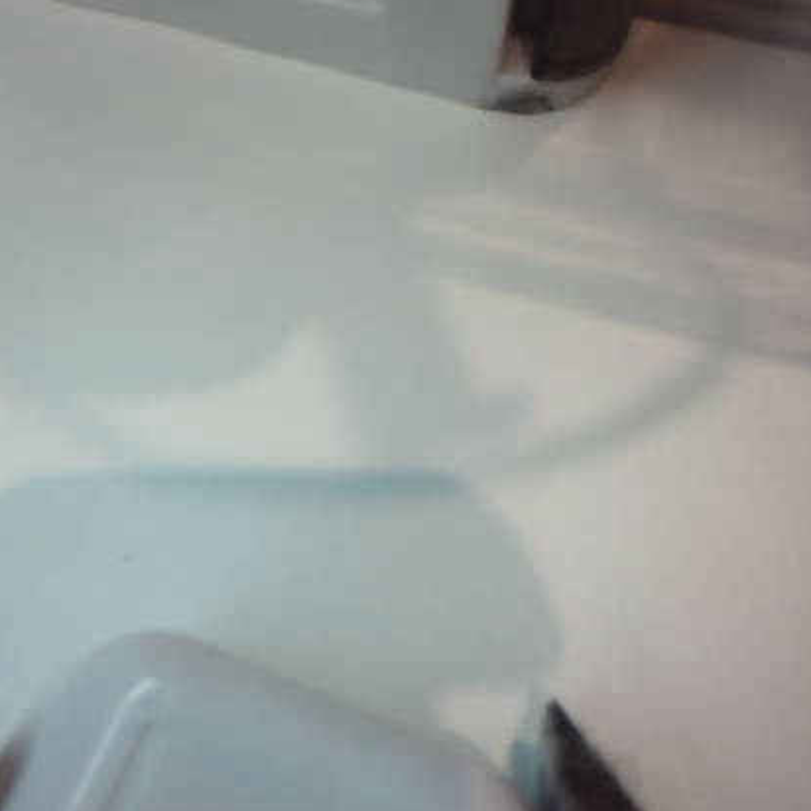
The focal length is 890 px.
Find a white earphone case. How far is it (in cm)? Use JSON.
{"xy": [250, 780], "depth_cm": 8.6}
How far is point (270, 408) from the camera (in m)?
0.12
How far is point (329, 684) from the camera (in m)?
0.11
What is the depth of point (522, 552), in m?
0.12
